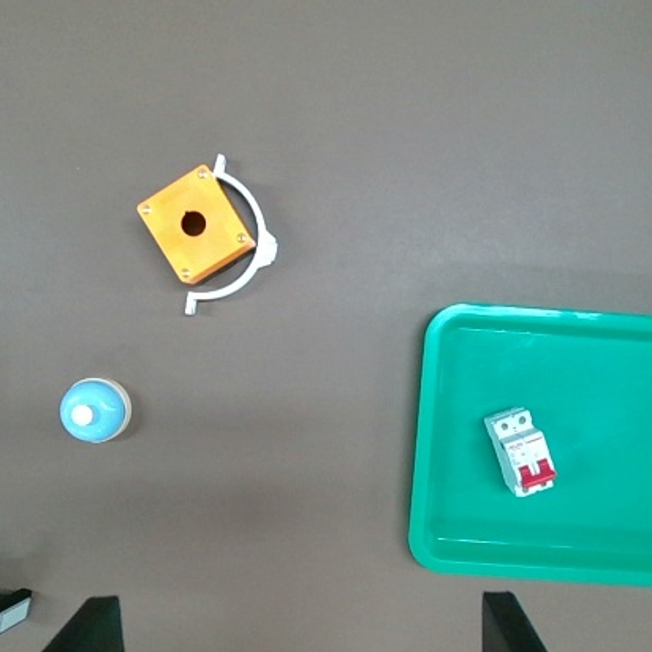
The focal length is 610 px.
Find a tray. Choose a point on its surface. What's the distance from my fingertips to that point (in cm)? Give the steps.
Where the fingertips would meet: at (302, 605), depth ~ 16.4 cm
Tray: at (649, 404), depth ~ 60.5 cm
Ahead = object depth - fingertip depth = 60.5 - 16.4 = 44.1 cm
Right of the fingertips ~ 31.6 cm
Down from the fingertips ~ -3.8 cm
Total distance = sqrt(ahead**2 + right**2 + down**2) = sqrt(44.1**2 + 31.6**2 + (-3.8)**2) = 54.4 cm
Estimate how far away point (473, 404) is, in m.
0.605
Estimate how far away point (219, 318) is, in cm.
59.7
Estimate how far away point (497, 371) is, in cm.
60.2
